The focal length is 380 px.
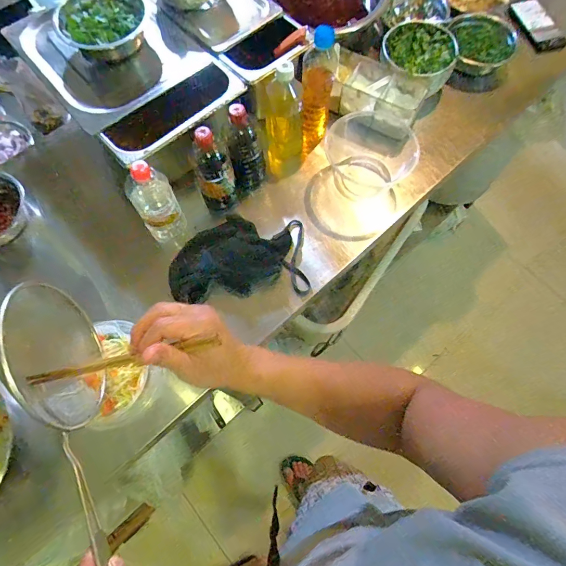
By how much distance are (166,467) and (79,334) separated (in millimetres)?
547

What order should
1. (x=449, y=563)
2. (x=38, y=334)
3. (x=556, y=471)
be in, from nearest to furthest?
(x=556, y=471) → (x=449, y=563) → (x=38, y=334)

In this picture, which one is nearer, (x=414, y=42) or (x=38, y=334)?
(x=38, y=334)

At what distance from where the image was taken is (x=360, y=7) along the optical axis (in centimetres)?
89.5

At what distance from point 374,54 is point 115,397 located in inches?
35.71

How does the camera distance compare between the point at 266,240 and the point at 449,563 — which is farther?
the point at 266,240

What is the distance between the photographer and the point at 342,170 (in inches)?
31.51

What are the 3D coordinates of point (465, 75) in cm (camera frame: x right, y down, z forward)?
(46.5, -52.9, 96.8)

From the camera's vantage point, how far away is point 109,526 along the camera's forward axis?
0.954 meters

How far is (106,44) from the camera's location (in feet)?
2.187

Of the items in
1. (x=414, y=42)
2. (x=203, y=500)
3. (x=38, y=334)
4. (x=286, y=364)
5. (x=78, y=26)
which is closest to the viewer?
(x=286, y=364)

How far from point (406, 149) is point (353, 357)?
0.919 m

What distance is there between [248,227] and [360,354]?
93.7 cm

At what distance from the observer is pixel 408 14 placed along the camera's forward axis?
0.913m

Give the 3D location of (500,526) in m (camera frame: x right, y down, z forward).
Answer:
(0.127, 0.143, 0.223)

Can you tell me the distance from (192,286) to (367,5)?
77.0 cm

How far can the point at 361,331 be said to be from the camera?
1493mm

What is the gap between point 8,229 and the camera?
714 mm

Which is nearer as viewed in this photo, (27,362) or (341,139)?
(27,362)

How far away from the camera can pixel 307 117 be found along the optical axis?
74.5 centimetres

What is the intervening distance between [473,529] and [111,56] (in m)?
0.860

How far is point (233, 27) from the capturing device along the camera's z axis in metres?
0.753

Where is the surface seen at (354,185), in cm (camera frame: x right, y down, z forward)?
(14.9, -20.4, 80.0)
